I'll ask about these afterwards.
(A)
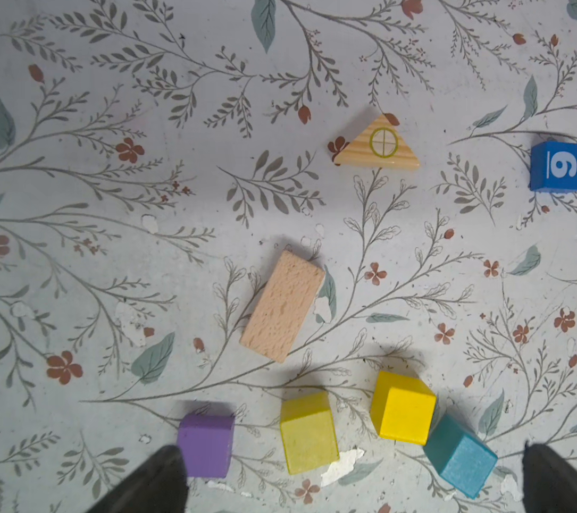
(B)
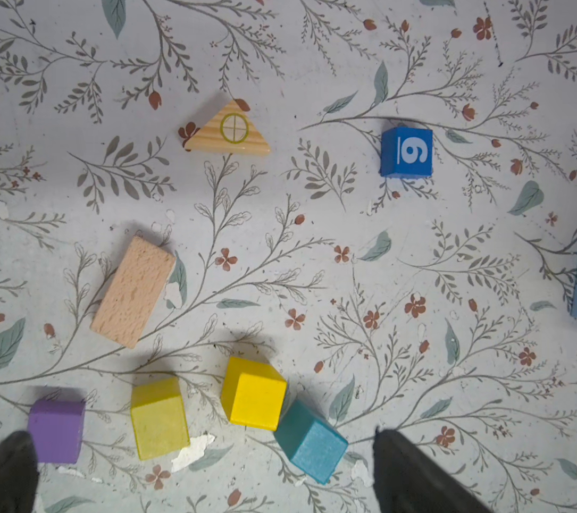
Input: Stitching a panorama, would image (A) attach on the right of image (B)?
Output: No
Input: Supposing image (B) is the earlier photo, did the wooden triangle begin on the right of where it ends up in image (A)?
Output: No
